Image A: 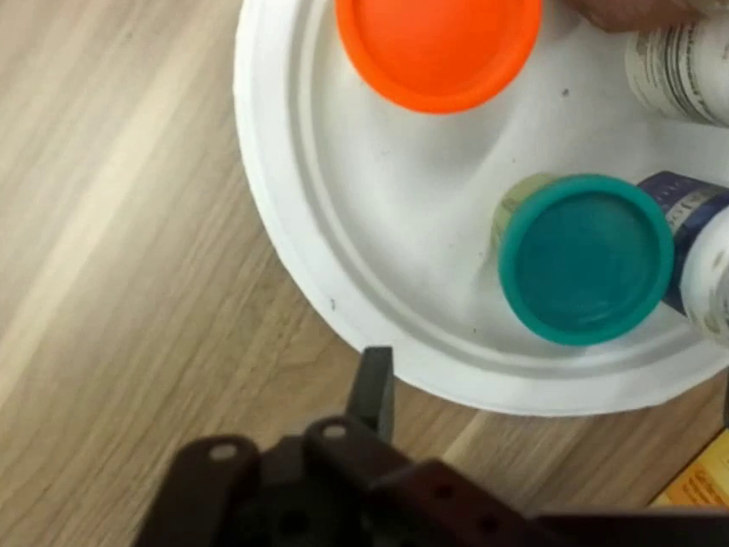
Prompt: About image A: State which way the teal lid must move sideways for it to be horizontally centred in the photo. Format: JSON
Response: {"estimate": "left"}

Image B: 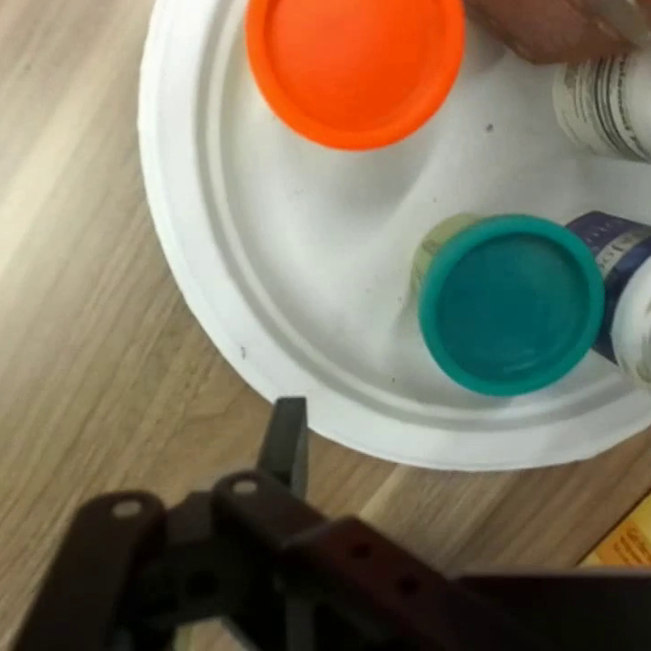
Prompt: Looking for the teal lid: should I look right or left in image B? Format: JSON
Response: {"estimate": "right"}

